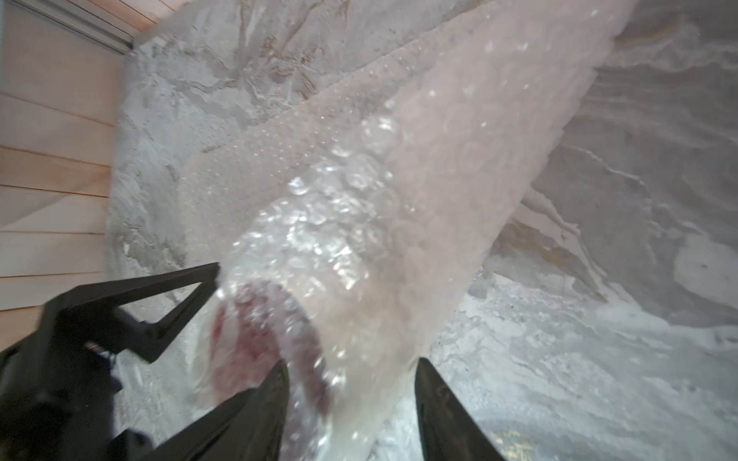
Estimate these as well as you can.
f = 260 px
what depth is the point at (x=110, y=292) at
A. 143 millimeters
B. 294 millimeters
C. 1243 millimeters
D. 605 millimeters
A
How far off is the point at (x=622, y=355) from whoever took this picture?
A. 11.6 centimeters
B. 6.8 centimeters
A
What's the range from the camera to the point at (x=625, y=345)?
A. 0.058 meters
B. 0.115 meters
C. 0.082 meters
B
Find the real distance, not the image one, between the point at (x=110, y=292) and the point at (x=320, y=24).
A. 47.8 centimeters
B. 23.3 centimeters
B
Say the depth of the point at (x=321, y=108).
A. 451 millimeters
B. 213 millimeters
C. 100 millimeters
B
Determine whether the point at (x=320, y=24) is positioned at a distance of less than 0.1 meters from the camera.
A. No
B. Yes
A
